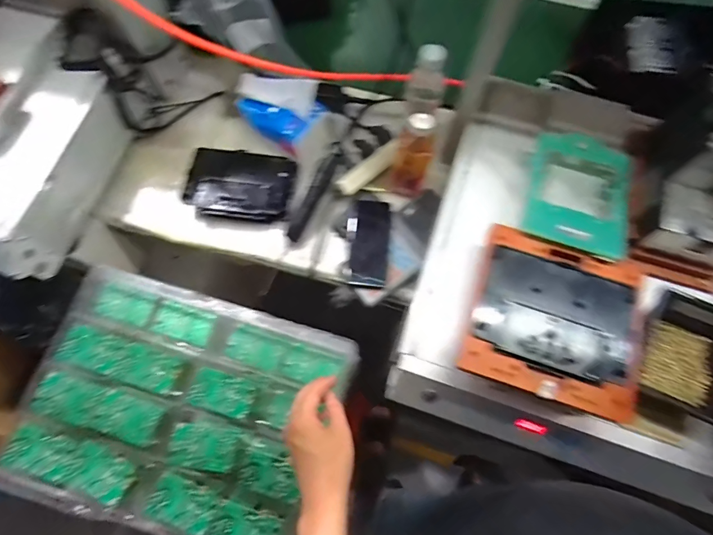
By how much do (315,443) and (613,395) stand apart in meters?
0.35

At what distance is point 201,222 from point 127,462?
0.42 m

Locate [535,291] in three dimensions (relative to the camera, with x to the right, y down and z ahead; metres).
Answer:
(0.228, 0.030, 0.510)

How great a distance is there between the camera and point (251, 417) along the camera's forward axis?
650mm

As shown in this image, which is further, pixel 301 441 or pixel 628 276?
pixel 628 276

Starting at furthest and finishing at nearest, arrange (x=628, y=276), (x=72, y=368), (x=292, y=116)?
(x=292, y=116) > (x=72, y=368) > (x=628, y=276)

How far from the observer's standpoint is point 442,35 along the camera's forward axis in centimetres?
129.8

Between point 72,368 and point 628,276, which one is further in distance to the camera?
point 72,368

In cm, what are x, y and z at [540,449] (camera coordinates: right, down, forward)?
(24.2, 23.9, 52.7)

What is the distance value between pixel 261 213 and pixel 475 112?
41.7 cm

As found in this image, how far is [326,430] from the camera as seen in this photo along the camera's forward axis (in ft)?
1.50

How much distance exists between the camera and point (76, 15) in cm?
69.5

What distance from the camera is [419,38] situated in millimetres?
1331

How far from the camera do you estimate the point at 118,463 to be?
616mm

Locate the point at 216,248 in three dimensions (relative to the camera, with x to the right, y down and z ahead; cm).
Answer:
(-27.1, -3.6, 77.3)

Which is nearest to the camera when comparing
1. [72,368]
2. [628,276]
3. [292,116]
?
[628,276]

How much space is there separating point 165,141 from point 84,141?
166mm

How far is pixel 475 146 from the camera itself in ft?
2.18

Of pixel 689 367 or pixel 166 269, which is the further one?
pixel 166 269

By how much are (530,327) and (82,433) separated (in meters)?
0.68

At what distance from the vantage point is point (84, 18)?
2.298 feet

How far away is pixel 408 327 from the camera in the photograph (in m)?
0.55

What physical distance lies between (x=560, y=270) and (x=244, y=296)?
0.77 meters
